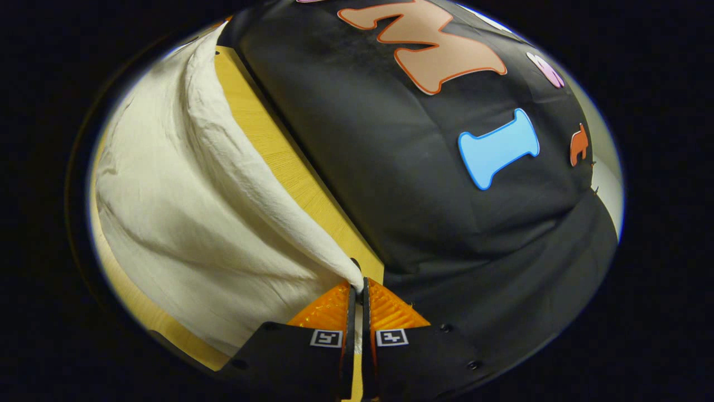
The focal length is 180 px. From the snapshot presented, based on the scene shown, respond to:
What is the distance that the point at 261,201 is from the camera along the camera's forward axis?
0.320 feet

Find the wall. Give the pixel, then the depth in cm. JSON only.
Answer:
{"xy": [424, 184], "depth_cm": 38.7}

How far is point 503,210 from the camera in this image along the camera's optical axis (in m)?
0.396

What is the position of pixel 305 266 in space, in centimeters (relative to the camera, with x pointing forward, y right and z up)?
(12.9, -4.1, -5.4)

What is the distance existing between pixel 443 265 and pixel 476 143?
1.514 ft

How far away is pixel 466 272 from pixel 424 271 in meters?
0.183

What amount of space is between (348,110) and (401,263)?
526 millimetres

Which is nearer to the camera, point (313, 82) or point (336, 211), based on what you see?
point (313, 82)

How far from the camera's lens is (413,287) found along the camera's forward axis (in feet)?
1.951

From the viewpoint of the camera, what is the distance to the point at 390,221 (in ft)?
1.537

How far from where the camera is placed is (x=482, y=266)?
0.529 metres

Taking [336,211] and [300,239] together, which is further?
[336,211]

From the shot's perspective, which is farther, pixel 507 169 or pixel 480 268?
pixel 480 268

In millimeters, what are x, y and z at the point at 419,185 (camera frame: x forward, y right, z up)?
(390, 141, 51)

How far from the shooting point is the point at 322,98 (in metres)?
0.319

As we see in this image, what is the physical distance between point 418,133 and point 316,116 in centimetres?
22.8

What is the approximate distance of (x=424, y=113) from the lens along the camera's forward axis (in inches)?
13.15

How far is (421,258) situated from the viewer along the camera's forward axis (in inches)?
21.24
